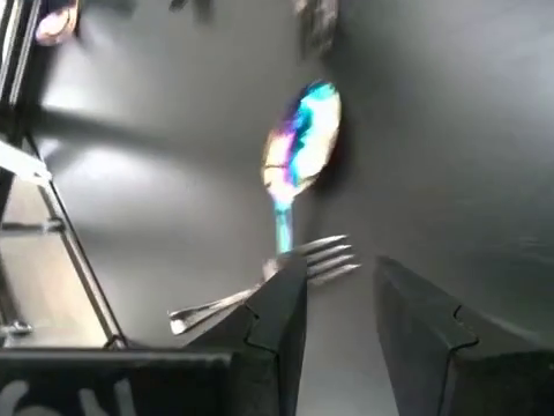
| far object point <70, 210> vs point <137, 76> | point <70, 210> |
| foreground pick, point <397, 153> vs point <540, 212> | point <540, 212> |
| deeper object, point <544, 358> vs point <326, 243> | point <326, 243> |
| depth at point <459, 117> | 16cm |
